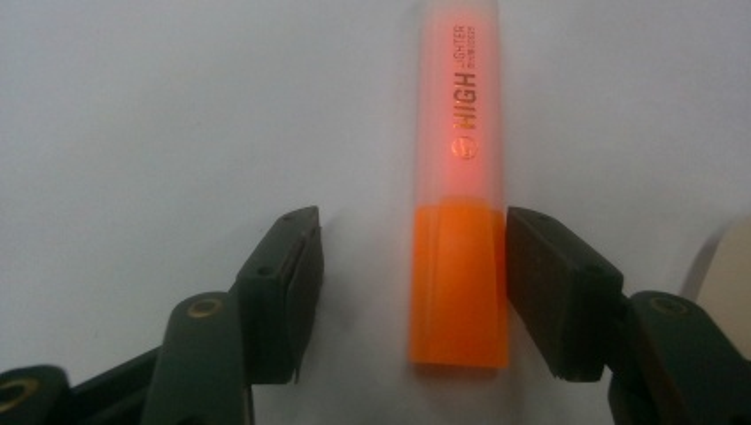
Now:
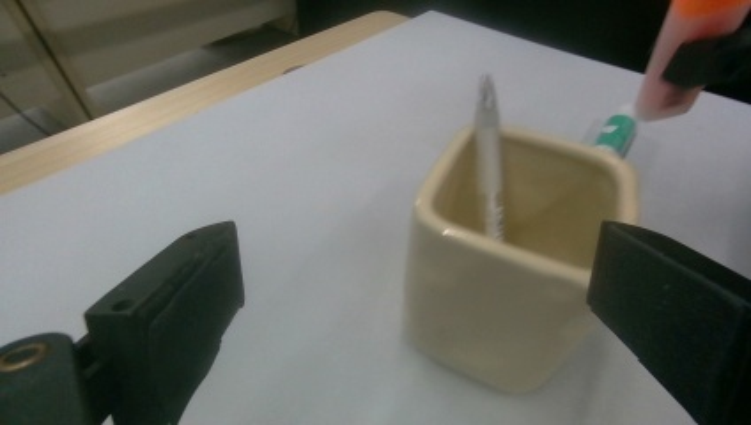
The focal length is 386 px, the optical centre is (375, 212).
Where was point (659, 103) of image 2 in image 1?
moved
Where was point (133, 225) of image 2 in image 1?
[22, 90]
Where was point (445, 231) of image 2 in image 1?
moved
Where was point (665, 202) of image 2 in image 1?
out of view
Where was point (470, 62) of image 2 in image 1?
out of view
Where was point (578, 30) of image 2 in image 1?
out of view
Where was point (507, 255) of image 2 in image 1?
moved
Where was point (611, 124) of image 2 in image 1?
out of view
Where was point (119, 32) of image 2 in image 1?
out of view
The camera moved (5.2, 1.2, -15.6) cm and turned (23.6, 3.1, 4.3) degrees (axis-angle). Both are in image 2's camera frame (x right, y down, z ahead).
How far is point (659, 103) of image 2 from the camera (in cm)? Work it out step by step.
Same point in image 1: it moved, so can't triangulate
Depth ~ 17.3 cm
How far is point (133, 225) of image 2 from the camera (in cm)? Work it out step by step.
Same point in image 1: (22, 90)
Lens distortion: small
With the camera's turn undone = (22, 90) rotated by (-23.6, -3.1, -4.3) degrees = (-9, 279)
Parallax in x = -9 - 133 = -142 px
Pixels from centre = -9 - 375 = -384 px
Depth = (focal length * move right - pixels from centre * move ahead) / parallax = (386 * 5.2 - (-384) * (-15.6)) / (-142) = (2007.2 - 5990.4) / (-142) = -3983.2 / (-142) = 28.1 cm
